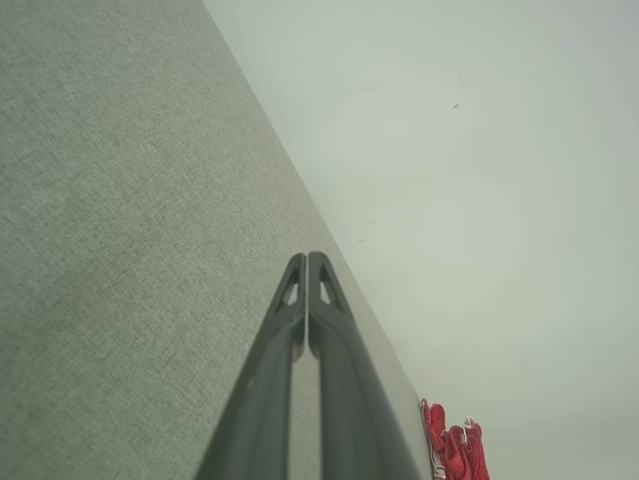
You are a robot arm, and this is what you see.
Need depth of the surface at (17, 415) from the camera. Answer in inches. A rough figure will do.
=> About 5 inches.
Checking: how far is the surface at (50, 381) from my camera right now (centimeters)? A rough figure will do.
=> About 13 centimeters.
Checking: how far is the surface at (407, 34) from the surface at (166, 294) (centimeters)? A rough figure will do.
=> About 54 centimeters.
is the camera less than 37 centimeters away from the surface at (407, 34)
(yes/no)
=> No.
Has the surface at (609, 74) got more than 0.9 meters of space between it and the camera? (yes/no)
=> No.
